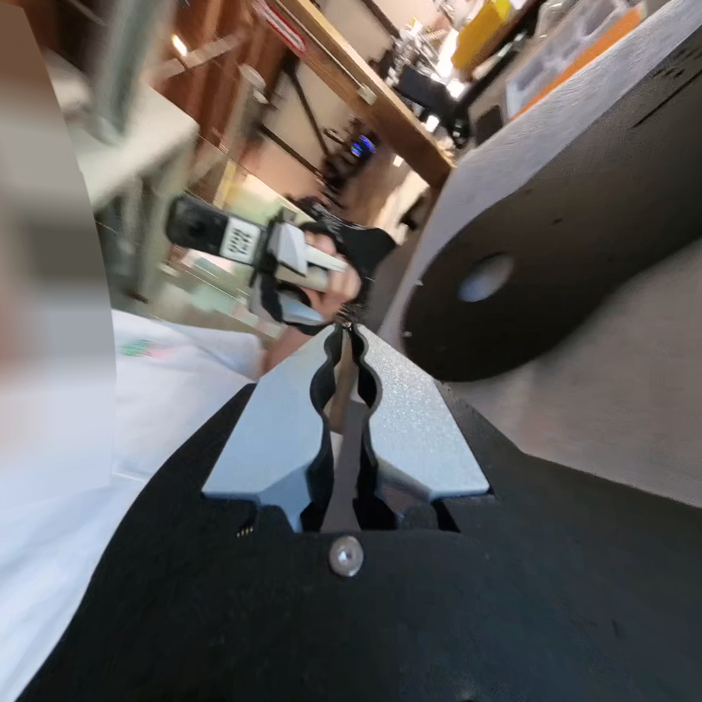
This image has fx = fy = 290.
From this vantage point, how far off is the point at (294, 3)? Roughly 230.6 centimetres
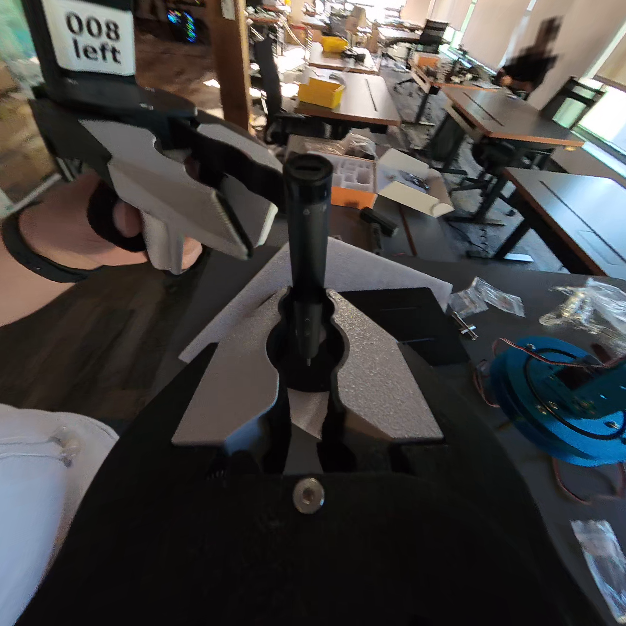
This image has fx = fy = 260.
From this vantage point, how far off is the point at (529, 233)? Roughly 252.1 centimetres
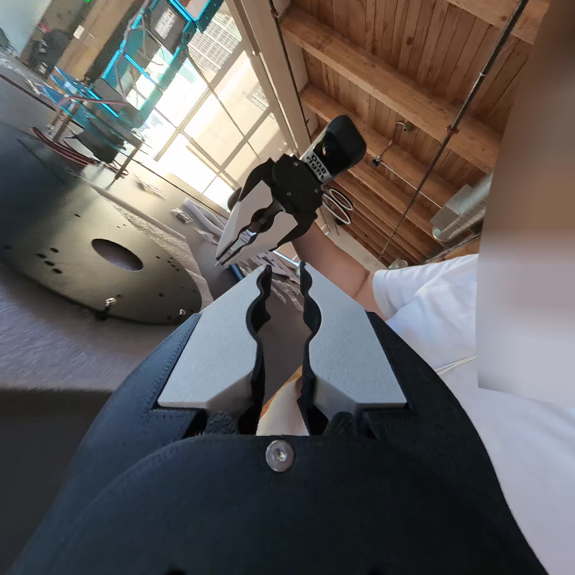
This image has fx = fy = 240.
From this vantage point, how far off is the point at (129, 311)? Roughly 15.9 centimetres
